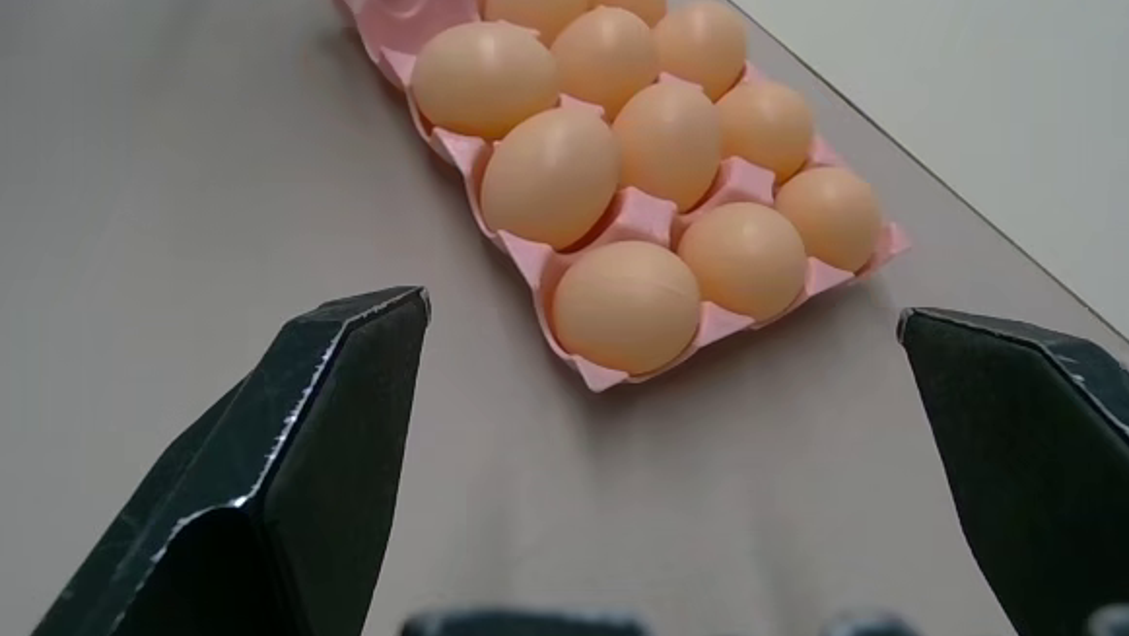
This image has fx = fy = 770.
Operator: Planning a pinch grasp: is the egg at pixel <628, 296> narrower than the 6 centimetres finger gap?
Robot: Yes.
